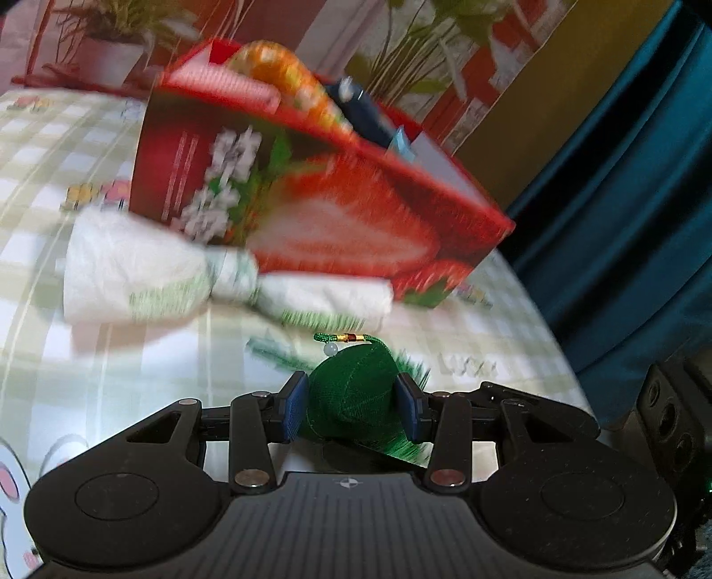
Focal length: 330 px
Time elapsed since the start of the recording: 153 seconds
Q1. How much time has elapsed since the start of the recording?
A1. The elapsed time is 153 seconds.

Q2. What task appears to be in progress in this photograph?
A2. The gripper appears to be picking up an item from the table, possibly to place it in the box.

Q3. Is it more than 390 millimetres from the camera to the knotted white plastic bag at (178, 272)?
A3. Nope

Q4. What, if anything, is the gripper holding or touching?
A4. The gripper is holding a soft, dark green bundle between its jaws.

Q5. What's the distance from my viewpoint to the dark teal curtain at (623, 201)? No need to be exact.
A5. About 441 millimetres from the camera.

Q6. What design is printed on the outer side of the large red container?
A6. Strawberries and white flowers

